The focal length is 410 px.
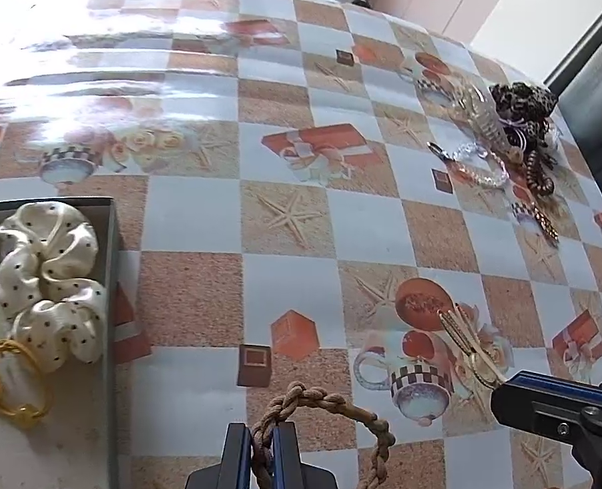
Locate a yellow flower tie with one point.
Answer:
[12,387]

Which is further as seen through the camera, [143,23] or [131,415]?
[143,23]

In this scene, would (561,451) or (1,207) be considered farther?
(561,451)

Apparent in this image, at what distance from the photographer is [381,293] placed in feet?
0.94

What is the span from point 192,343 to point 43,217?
0.12 meters

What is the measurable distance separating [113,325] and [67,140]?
6.44 inches

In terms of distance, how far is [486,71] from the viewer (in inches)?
20.81

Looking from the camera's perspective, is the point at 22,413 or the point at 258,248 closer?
the point at 22,413

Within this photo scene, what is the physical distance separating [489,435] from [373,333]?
11.8 centimetres

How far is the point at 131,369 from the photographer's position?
0.693 ft

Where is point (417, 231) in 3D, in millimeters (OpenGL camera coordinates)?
(94, 13, -326)

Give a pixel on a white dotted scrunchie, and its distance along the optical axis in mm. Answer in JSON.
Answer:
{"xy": [52, 281], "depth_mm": 194}

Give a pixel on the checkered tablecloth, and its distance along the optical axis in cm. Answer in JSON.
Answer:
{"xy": [259, 207], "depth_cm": 29.3}

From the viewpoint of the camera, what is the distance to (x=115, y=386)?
0.20 m

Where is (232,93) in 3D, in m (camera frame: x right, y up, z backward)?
(-0.058, 0.139, -0.351)

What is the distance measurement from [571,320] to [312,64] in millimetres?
366

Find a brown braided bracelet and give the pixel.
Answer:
(366, 421)

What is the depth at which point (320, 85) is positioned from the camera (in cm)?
39.2

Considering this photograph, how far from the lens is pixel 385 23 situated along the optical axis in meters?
0.50

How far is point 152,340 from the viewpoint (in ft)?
0.73

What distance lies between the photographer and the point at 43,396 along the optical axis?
183 millimetres
